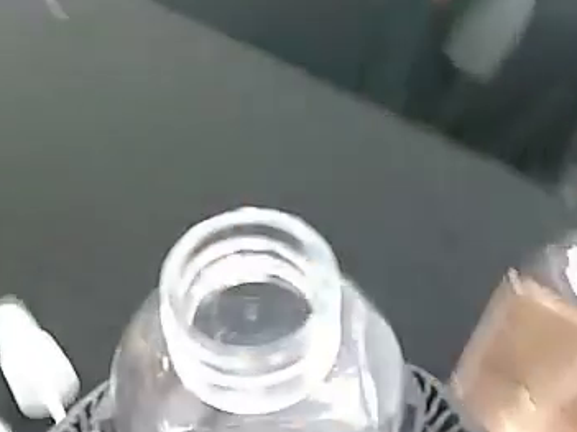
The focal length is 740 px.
Prompt: What's the spatial distance between point (4, 137) and point (423, 240)? (Unit: inches) Number only.
Response: 9.1

Prompt: Compared with point (314, 109), is point (23, 160) closer to the camera? Yes or no?
Response: yes

Prompt: farther from camera: point (0, 283) or point (147, 138)?
Response: point (147, 138)

Prompt: What's the depth of point (423, 240) in this frame? (Unit: inches) Number only.
Response: 16.6

